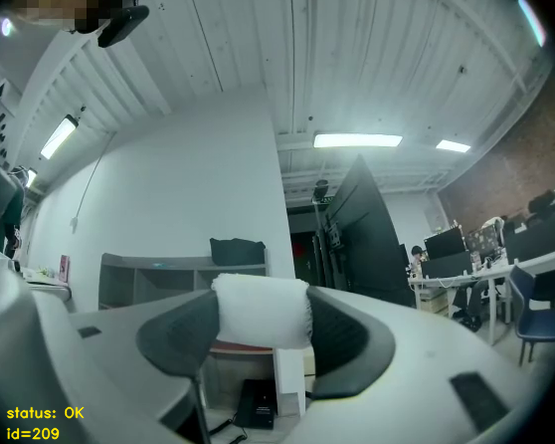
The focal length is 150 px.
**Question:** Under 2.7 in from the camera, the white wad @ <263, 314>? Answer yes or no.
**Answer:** no

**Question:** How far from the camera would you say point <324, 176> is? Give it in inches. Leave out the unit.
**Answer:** 98.3

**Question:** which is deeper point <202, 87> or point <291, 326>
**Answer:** point <202, 87>

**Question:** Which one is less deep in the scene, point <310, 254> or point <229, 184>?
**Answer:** point <229, 184>

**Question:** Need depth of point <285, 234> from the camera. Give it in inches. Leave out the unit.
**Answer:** 25.2

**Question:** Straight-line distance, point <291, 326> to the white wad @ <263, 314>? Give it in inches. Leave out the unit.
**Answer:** 0.9

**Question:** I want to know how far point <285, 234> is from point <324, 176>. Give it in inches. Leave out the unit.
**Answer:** 86.1

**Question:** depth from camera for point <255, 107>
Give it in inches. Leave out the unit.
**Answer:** 38.3

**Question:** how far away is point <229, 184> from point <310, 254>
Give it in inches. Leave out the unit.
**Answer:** 139.5

